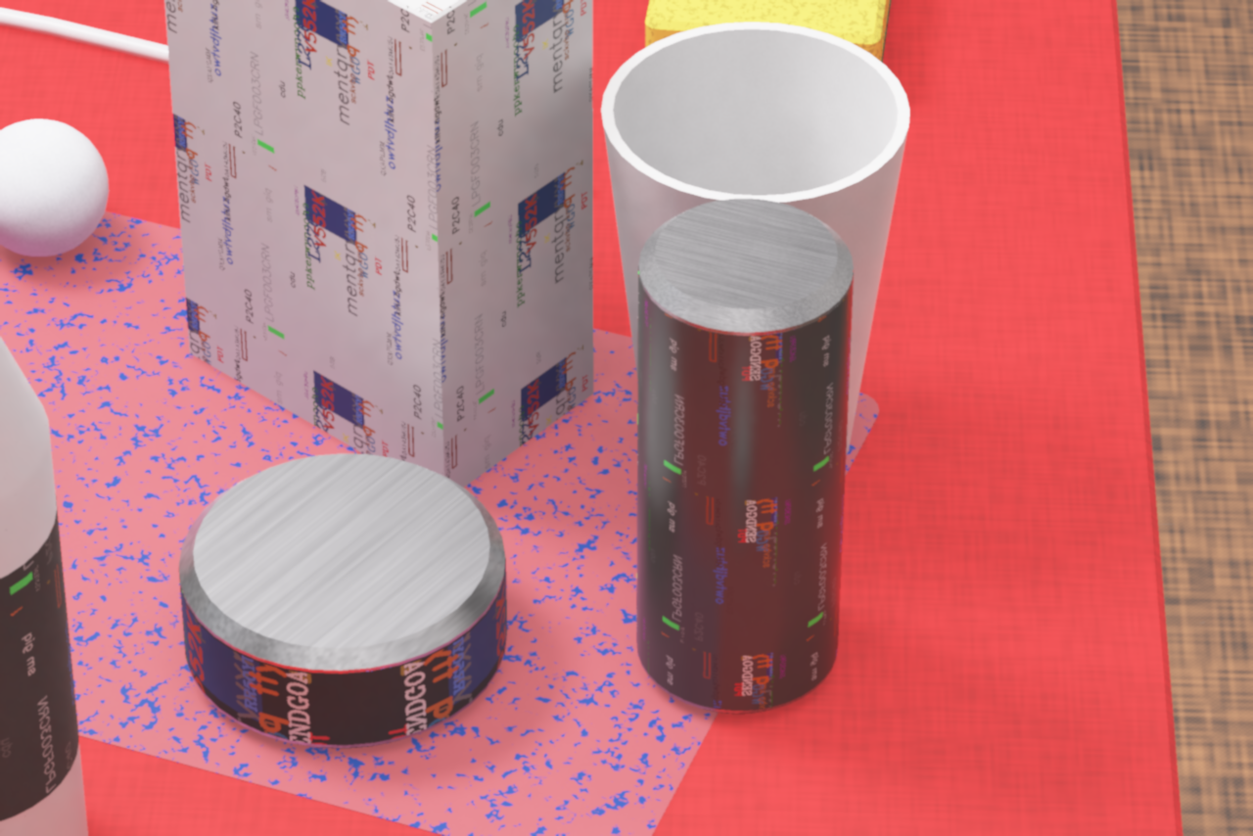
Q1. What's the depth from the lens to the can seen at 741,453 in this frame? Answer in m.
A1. 1.18 m

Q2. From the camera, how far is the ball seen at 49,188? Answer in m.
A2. 1.37 m

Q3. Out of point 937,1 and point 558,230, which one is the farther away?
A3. Point 937,1

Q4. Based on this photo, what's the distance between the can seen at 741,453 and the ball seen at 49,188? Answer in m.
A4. 0.28 m

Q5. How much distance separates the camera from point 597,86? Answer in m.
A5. 1.46 m

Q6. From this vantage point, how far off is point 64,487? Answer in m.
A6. 1.31 m

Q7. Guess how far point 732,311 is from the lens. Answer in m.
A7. 1.16 m

